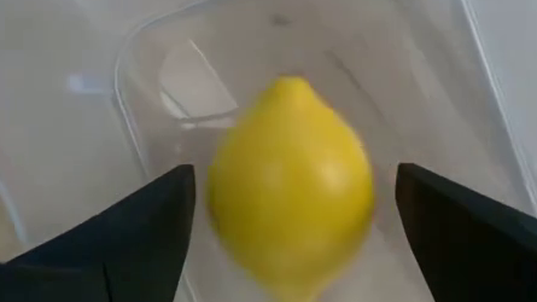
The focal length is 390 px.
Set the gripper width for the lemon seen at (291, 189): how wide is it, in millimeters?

Approximately 49 mm.

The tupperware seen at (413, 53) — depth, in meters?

Approximately 0.130 m.

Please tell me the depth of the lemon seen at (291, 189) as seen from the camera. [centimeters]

Approximately 10.0 cm.

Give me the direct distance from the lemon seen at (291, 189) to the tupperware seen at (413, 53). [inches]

Approximately 2.6 in.

